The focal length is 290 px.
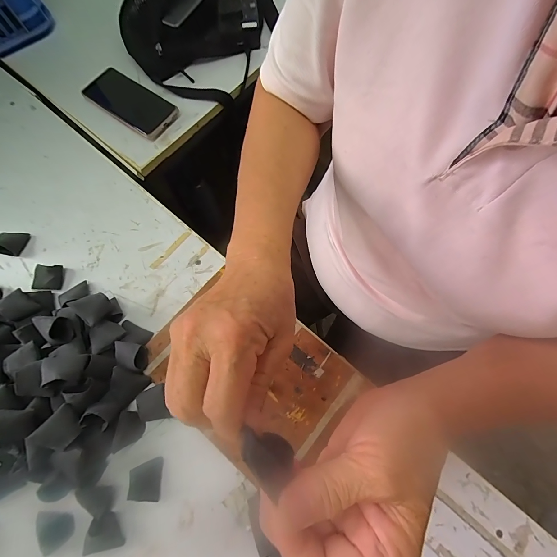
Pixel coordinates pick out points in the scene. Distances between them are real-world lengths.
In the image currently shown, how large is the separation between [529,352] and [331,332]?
25.3 cm

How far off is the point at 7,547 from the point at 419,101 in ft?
1.974

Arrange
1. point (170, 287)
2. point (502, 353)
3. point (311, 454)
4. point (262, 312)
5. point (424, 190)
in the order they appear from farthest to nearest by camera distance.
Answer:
point (170, 287)
point (311, 454)
point (502, 353)
point (424, 190)
point (262, 312)

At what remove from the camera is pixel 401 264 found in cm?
26.1

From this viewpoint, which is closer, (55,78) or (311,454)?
(311,454)

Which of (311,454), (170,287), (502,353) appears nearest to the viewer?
(502,353)

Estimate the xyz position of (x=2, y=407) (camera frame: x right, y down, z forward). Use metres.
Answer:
(-0.296, 0.138, 0.308)

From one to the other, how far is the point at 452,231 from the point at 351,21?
5.88 inches

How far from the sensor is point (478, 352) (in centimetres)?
23.8

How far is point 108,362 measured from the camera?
0.353 metres

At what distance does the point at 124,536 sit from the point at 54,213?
1.467ft

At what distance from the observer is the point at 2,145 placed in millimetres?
466

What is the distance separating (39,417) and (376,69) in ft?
1.487

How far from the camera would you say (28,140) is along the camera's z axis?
47.3 centimetres

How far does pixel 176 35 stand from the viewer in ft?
1.573

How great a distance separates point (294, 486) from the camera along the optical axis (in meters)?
0.138

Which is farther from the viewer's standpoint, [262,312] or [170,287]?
[170,287]

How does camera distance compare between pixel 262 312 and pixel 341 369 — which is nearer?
pixel 262 312

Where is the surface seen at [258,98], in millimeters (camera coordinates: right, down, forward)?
(-18, -169, 270)

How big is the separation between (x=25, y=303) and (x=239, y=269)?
35.2 centimetres

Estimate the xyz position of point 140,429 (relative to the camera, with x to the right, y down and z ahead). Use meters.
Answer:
(-0.171, 0.187, 0.356)

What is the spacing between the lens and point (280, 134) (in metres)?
0.253

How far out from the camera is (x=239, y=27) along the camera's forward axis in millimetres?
492
